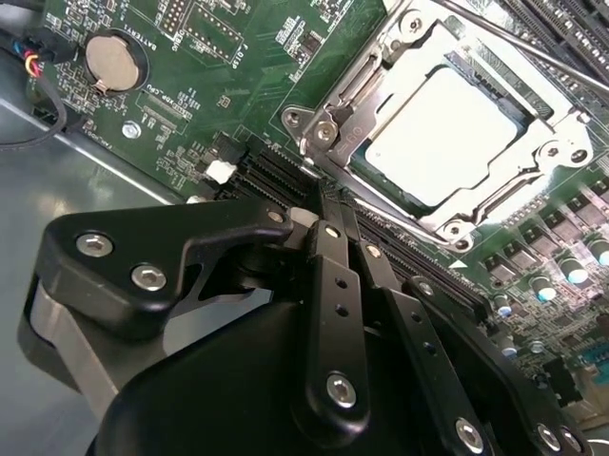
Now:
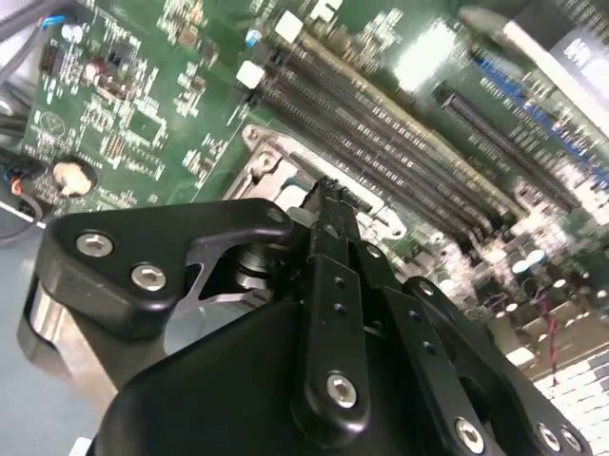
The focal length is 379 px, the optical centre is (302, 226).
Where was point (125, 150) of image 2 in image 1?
[192, 18]
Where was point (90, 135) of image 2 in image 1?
out of view
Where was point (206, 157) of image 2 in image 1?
[314, 28]
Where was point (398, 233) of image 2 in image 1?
[581, 157]
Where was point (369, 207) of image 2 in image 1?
[549, 113]
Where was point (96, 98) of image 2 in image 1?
out of view
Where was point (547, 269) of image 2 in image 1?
out of view
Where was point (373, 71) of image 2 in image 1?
out of view
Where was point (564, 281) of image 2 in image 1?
out of view
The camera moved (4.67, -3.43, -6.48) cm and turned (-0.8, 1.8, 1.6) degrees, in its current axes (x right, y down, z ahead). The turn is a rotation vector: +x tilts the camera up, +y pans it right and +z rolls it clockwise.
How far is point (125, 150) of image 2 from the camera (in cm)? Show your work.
Match in image 1: (192, 18)
Lens distortion: small
Without the rotation = (192, 18) rotated by (0.8, -1.8, -1.6) degrees = (172, 12)
Disparity in y = 12 − 150 = -138 px
Pixels from centre = 12 − 226 = -214 px
Depth = (focal length × move down − pixels from centre × move ahead) ÷ disparity = (379 × (-3.43) − (-214) × (-6.48)) ÷ (-138) = (-1299.97 − 1386.72) ÷ (-138) = -2686.69 ÷ (-138) = 19.5 cm
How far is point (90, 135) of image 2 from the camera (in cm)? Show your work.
Match in image 1: out of view, so can't triangulate
Estimated depth ≈ 19.0 cm
